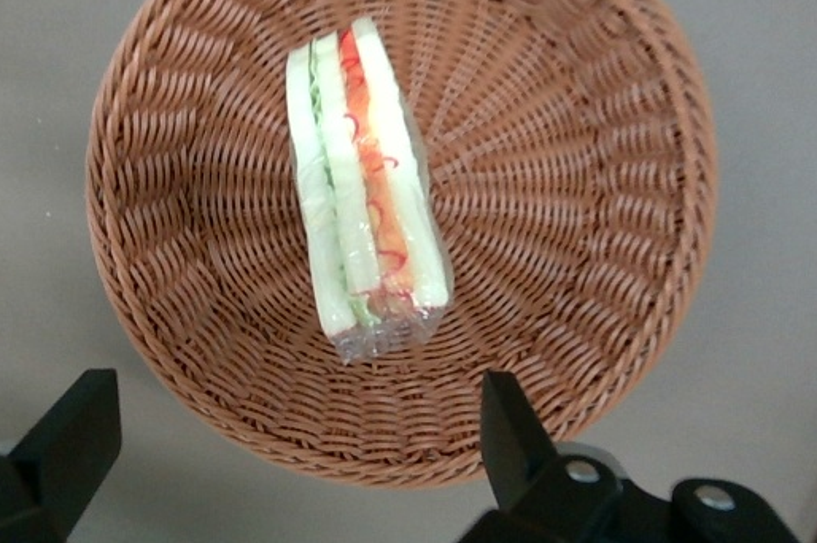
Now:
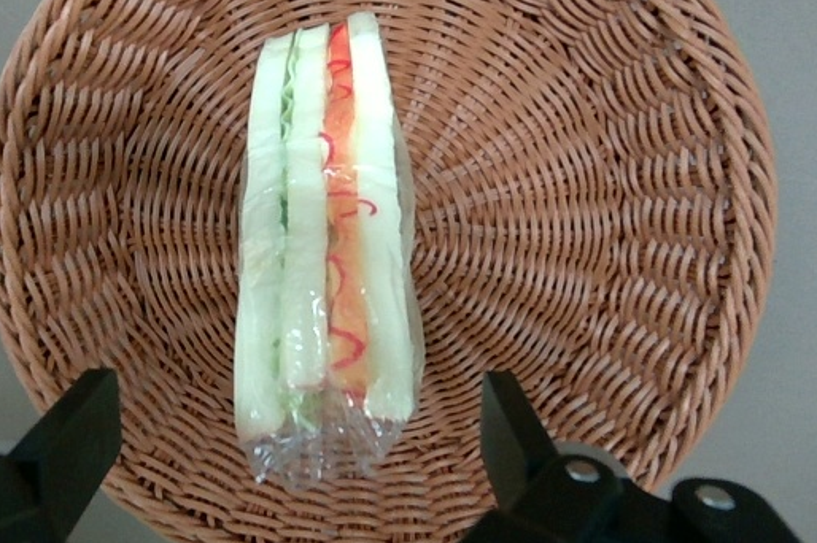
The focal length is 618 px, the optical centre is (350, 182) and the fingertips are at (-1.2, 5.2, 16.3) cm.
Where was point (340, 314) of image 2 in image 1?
[384, 240]
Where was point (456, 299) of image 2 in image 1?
[474, 236]
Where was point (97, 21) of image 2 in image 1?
[158, 59]
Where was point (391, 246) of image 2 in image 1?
[413, 185]
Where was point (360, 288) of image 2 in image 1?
[395, 216]
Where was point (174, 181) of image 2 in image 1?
[231, 178]
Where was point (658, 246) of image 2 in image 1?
[630, 167]
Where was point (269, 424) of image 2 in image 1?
[347, 323]
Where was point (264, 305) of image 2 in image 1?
[327, 242]
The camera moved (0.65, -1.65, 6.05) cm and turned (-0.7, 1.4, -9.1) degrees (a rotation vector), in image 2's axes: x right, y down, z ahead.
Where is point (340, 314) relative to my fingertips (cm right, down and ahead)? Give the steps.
Match in image 1: (384, 240)
Lens distortion: small
Without the rotation = (384, 240) rotated by (0.7, -1.4, 9.1) degrees = (360, 236)
Shift in y = 236 - 314 = -78 px
Pixels from centre = 236 - 182 = 54 px
Depth = (focal length * move down - pixels from centre * move ahead) / shift = (618 * (-1.65) - 54 * 6.05) / (-78) = (-1019.7 - 326.7) / (-78) = -1346.4 / (-78) = 17.3 cm
Right of the camera = (x - centre x) * depth / focal length = (340 - 350) * 17.3 / 618 = -0.3 cm
Down from the camera = (y - centre y) * depth / focal length = (314 - 182) * 17.3 / 618 = 3.7 cm
From the fingertips = (right, down, depth) - fingertips = (-0.3, 3.7, 17.3) - (-1.2, 5.2, 16.3) = (0.9, -1.5, 1.0) cm
Would the fingertips close on that exact spot? maybe
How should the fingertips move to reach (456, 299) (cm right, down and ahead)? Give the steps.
Match in image 1: (474, 236)
Lens distortion: small
Without the rotation = (474, 236) rotated by (0.7, -1.4, 9.1) degrees = (449, 246)
Shift in y = 246 - 299 = -53 px
Pixels from centre = 246 - 182 = 64 px
Depth = (focal length * move down - pixels from centre * move ahead) / shift = (618 * (-1.65) - 64 * 6.05) / (-53) = (-1019.7 - 387.2) / (-53) = -1406.9 / (-53) = 26.5 cm
Right of the camera = (x - centre x) * depth / focal length = (456 - 350) * 26.5 / 618 = 4.5 cm
Down from the camera = (y - centre y) * depth / focal length = (299 - 182) * 26.5 / 618 = 5.0 cm
From the fingertips = (right, down, depth) - fingertips = (4.5, 5.0, 26.5) - (-1.2, 5.2, 16.3) = (5.7, -0.2, 10.2) cm
Would the fingertips close on that exact spot? no
